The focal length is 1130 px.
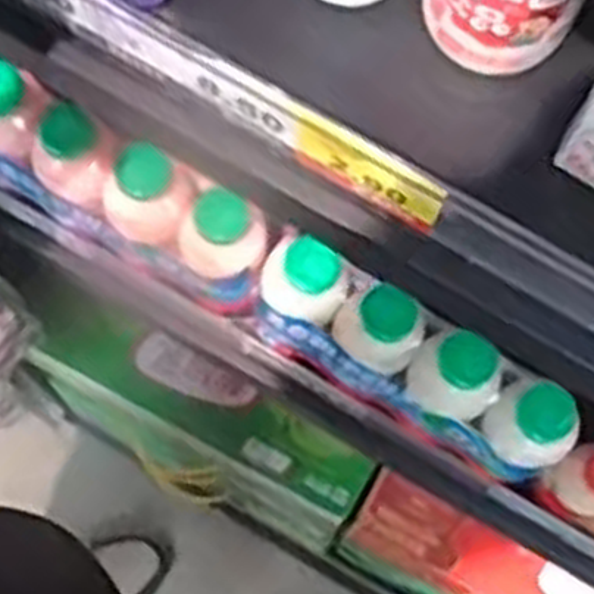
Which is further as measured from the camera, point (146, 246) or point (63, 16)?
point (146, 246)

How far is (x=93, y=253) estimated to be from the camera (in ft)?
2.515

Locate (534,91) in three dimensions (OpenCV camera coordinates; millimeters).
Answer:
(91, -78, 439)

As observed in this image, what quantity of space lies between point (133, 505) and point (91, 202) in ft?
2.423

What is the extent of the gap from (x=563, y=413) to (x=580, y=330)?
21.7cm

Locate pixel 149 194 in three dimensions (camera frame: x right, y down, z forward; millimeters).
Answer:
(-88, -60, 678)

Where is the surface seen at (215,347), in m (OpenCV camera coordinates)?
(-0.056, 0.035, 0.773)

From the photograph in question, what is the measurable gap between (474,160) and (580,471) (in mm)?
293

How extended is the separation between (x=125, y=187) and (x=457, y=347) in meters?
0.218

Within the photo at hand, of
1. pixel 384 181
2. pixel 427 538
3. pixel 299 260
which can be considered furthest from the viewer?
pixel 427 538

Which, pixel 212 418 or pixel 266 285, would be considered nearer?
pixel 266 285

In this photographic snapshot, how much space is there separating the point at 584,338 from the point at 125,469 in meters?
1.010

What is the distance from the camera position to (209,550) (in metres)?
1.358

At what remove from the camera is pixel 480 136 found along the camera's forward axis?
44.5cm

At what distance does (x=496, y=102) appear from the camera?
442 millimetres

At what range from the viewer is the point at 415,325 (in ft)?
2.163

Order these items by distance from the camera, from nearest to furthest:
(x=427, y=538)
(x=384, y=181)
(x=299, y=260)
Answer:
(x=384, y=181)
(x=299, y=260)
(x=427, y=538)

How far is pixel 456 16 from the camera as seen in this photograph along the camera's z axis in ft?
1.372

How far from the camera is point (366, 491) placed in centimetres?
96.2

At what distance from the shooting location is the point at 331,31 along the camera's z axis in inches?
17.77

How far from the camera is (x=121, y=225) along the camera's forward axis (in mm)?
701

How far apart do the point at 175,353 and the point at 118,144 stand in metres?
0.324

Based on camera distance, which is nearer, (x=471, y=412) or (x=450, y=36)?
(x=450, y=36)
